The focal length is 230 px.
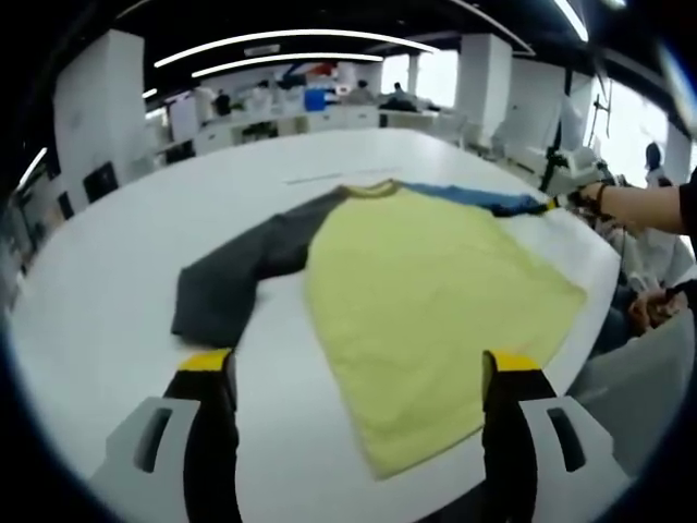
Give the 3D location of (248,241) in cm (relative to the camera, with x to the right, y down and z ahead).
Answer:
(-15.9, -2.3, 31.3)

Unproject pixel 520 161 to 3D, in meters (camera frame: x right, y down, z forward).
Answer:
(3.024, -1.770, 3.242)

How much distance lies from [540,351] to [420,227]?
0.250 m

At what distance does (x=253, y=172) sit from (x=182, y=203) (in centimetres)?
22.2

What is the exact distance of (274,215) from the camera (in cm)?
37.6

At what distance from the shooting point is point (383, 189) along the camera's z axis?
45.0 centimetres

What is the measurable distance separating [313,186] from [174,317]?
0.377m

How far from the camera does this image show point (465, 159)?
28.80 inches

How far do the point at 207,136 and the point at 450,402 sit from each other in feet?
8.252

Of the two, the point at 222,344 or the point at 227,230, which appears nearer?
the point at 222,344

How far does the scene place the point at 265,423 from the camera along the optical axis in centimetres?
14.0

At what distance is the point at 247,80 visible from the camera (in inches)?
152.88

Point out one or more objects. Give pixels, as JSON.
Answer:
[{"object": "seated person", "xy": [653, 283]}, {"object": "white table", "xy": [99, 316]}]

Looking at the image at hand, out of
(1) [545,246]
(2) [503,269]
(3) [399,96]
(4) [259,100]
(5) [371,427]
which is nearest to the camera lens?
(5) [371,427]

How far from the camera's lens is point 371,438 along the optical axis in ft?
0.443

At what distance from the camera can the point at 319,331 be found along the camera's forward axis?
21.4 cm

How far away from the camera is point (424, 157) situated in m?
0.697

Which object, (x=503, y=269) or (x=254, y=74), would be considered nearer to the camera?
(x=503, y=269)
